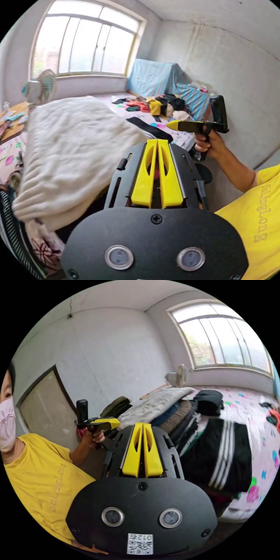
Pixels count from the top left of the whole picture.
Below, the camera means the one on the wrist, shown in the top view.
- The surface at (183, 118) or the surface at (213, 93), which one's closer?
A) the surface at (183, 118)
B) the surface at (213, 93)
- A)
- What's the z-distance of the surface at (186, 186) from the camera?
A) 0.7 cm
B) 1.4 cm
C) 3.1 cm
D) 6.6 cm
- D)
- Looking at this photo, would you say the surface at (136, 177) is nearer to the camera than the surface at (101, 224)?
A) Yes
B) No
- B)
